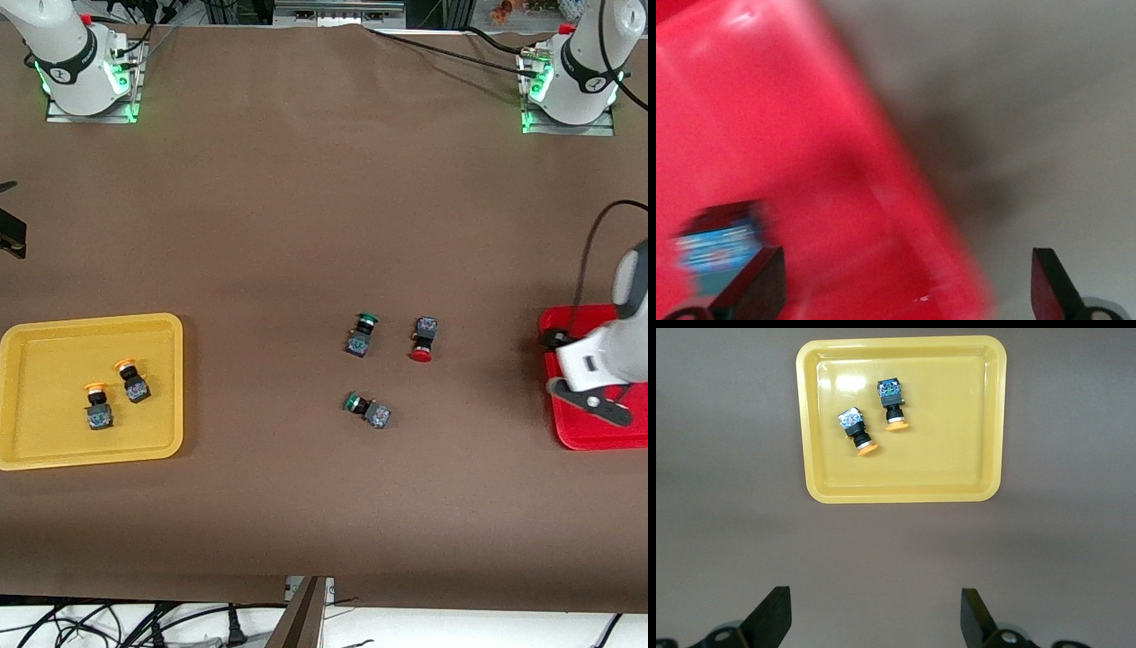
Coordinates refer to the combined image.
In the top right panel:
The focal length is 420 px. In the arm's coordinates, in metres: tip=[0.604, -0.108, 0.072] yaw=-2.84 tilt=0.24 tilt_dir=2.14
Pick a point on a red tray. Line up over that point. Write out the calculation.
Red tray: at (694, 105)
Where the gripper would land: (908, 196)
Gap right in the picture ≈ -0.108 m
Gap up in the picture ≈ 0.043 m
Picture right, in the arm's axes = (cos(yaw), sin(yaw)) = (cos(-2.84), sin(-2.84)) = (-0.955, -0.297)
Picture up, in the arm's axes = (-sin(yaw), cos(yaw)) = (0.297, -0.955)
Move = gap right × picture right + gap up × picture up = -0.108 × (-0.955, -0.297) + 0.043 × (0.297, -0.955) = (0.116, -0.009) m
Target = tip + move = (0.604, -0.108) + (0.116, -0.009) = (0.720, -0.117) m
Distance to move = √(0.116² + (-0.009)²) = 0.116 m
Lined up before the move (within 0.02 m)? 0.116 ≥ 0.02, so no
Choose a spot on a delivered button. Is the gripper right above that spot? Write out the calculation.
Delivered button: at (721, 237)
Where the gripper would land: (908, 196)
Gap right in the picture ≈ -0.099 m
Gap up in the picture ≈ -0.024 m
Picture right, in the arm's axes = (cos(yaw), sin(yaw)) = (cos(-2.84), sin(-2.84)) = (-0.955, -0.297)
Picture up, in the arm's axes = (-sin(yaw), cos(yaw)) = (0.297, -0.955)
Move = gap right × picture right + gap up × picture up = -0.099 × (-0.955, -0.297) + (-0.024) × (0.297, -0.955) = (0.087, 0.052) m
Target = tip + move = (0.604, -0.108) + (0.087, 0.052) = (0.691, -0.056) m
Distance to move = √(0.087² + 0.052²) = 0.101 m
Lined up (within 0.02 m)? 0.101 ≥ 0.02, so no
